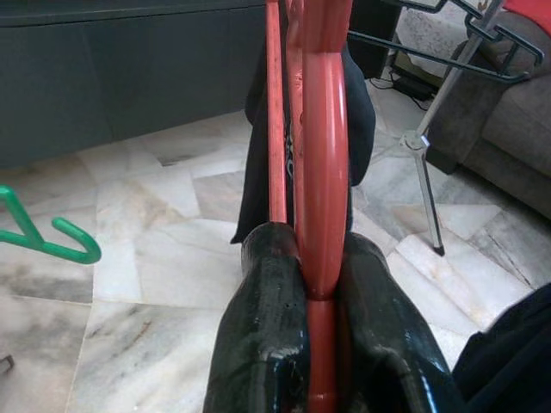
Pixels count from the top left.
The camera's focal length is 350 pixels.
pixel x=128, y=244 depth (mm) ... 997
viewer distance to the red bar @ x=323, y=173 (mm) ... 67
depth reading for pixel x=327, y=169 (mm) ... 67
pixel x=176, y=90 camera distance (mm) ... 996
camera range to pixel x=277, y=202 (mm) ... 111
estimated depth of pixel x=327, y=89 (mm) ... 68
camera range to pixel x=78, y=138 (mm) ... 922
